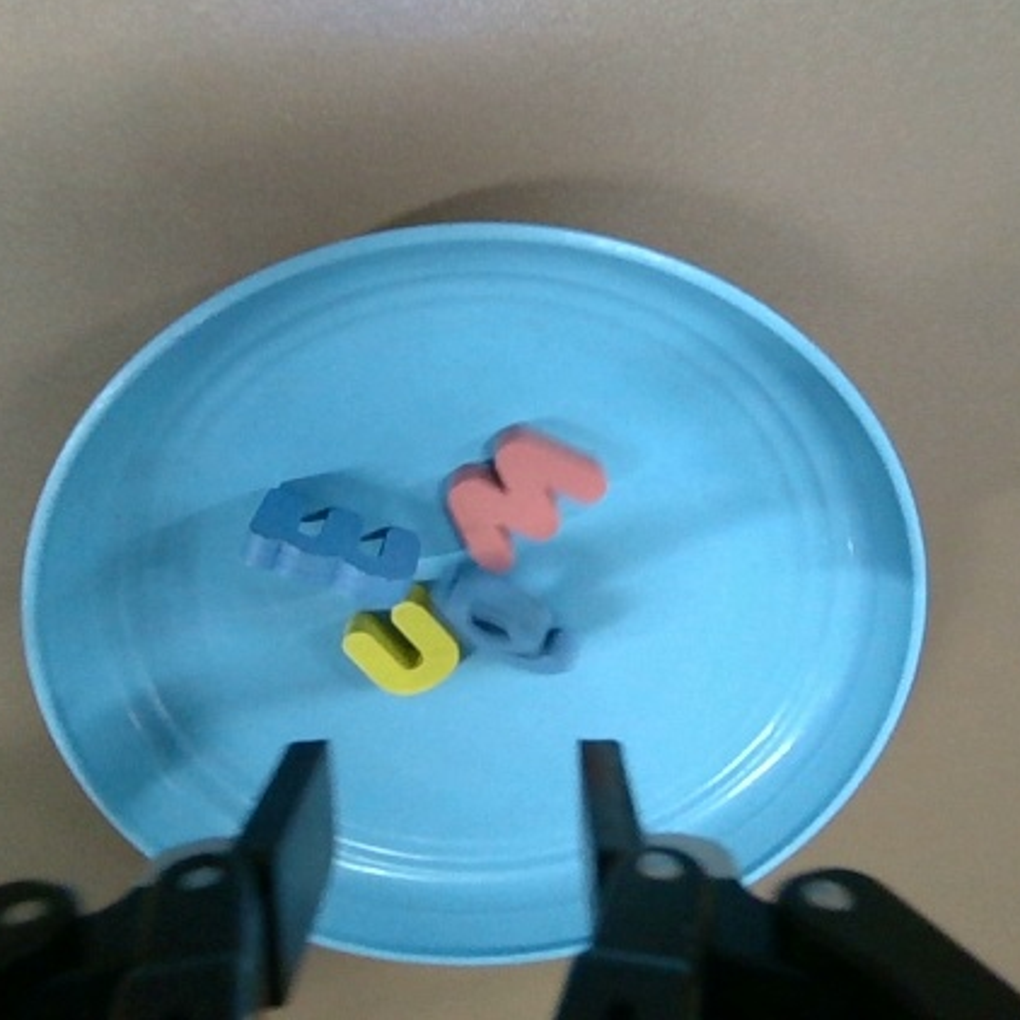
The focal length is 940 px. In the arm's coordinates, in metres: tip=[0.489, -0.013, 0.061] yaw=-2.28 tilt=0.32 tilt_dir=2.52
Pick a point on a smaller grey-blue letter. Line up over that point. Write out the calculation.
Smaller grey-blue letter: pixel (523, 629)
Spot straight below the gripper: (457, 592)
Error right in the image: about 0.014 m
Error up in the image: about -0.009 m
Image right, in the arm's axes = (cos(yaw), sin(yaw)) = (cos(-2.28), sin(-2.28)) = (-0.651, -0.759)
Image up, in the arm's axes = (-sin(yaw), cos(yaw)) = (0.759, -0.651)
Move = error right * image right + error up * image up = 0.014 * (-0.651, -0.759) + (-0.009) * (0.759, -0.651) = (-0.016, -0.005) m
Goal = tip + move = (0.489, -0.013) + (-0.016, -0.005) = (0.473, -0.018) m
Distance to move = sqrt((-0.016)^2 + (-0.005)^2) = 0.017 m
Lined up already (within 0.02 m)? 0.017 < 0.02, so yes
